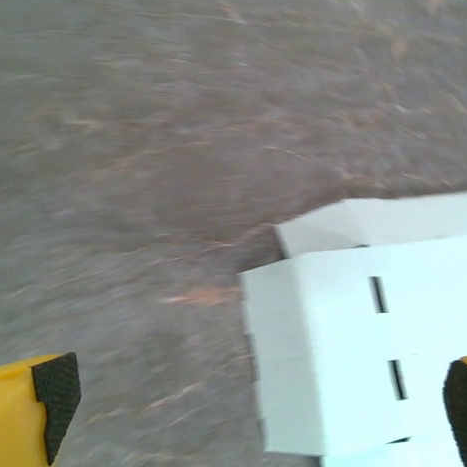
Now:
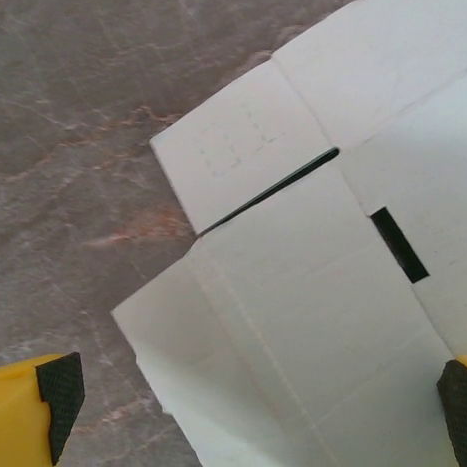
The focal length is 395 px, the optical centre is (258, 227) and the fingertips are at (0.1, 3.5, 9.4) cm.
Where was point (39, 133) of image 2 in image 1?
[142, 233]
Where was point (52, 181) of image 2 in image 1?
[145, 261]
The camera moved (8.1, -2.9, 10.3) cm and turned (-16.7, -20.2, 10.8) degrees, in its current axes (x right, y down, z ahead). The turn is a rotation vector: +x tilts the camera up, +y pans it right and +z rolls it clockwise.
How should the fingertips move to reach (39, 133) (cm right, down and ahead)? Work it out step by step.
In image 1: (142, 233)
Lens distortion: small
With the camera's turn undone = (142, 233) rotated by (16.7, 20.2, -10.8) degrees = (275, 125)
Disparity in x = 275 − 39 = 236 px
Pixels from centre = 275 − 258 = 17 px
Depth = (focal length × move right − pixels from centre × move ahead) / disparity = (395 × 8.1 − 17 × 10.3) / 236 = (3199.5 − 175.1) / 236 = 3024.4 / 236 = 12.8 cm
Right of the camera = (x − centre x) × depth / focal length = (39 − 258) × 12.8 / 395 = -7.1 cm
Down from the camera = (y − centre y) × depth / focal length = (133 − 227) × 12.8 / 395 = -3.0 cm
From the fingertips = (right, down, depth) − fingertips = (-7.1, -3.0, 12.8) − (0.1, 3.5, 9.4) = (-7.2, -6.5, 3.4) cm
Would closing now pinch that exact spot? no
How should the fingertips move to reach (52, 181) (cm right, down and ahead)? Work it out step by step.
In image 1: (145, 261)
Lens distortion: small
With the camera's turn undone = (145, 261) rotated by (16.7, 20.2, -10.8) degrees = (284, 152)
Disparity in x = 284 − 52 = 232 px
Pixels from centre = 284 − 258 = 26 px
Depth = (focal length × move right − pixels from centre × move ahead) / disparity = (395 × 8.1 − 26 × 10.3) / 232 = (3199.5 − 267.8) / 232 = 2931.7 / 232 = 12.6 cm
Right of the camera = (x − centre x) × depth / focal length = (52 − 258) × 12.6 / 395 = -6.6 cm
Down from the camera = (y − centre y) × depth / focal length = (181 − 227) × 12.6 / 395 = -1.5 cm
From the fingertips = (right, down, depth) − fingertips = (-6.6, -1.5, 12.6) − (0.1, 3.5, 9.4) = (-6.7, -5.0, 3.2) cm
Would closing now pinch that exact spot? no
